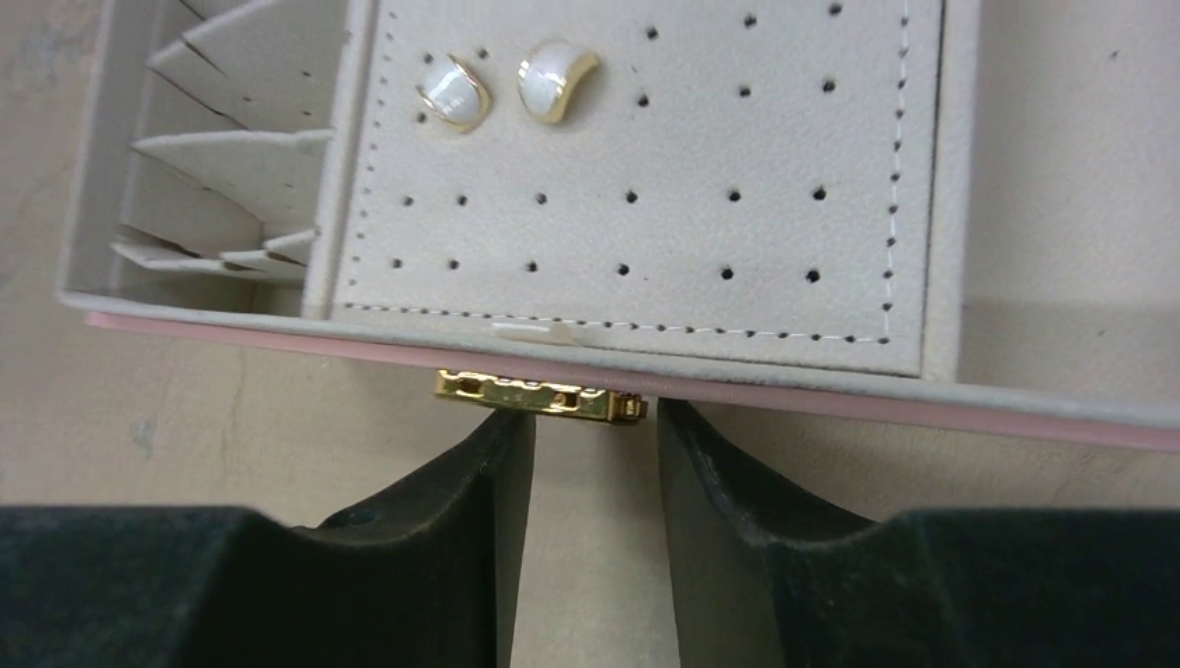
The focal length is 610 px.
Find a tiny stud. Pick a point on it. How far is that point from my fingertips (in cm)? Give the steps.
Where the fingertips would meet: pixel (594, 405), depth ≈ 15.0 cm
Tiny stud: pixel (558, 61), depth ≈ 9.8 cm
Ahead = object depth - fingertip depth = 9.8 - 15.0 = -5.2 cm
Right of the fingertips ≈ -0.5 cm
Down from the fingertips ≈ -6.1 cm
Distance = sqrt(ahead^2 + right^2 + down^2) = sqrt((-5.2)^2 + (-0.5)^2 + (-6.1)^2) = 8.0 cm
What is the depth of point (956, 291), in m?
0.08
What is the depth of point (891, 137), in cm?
8.2
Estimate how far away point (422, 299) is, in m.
0.11
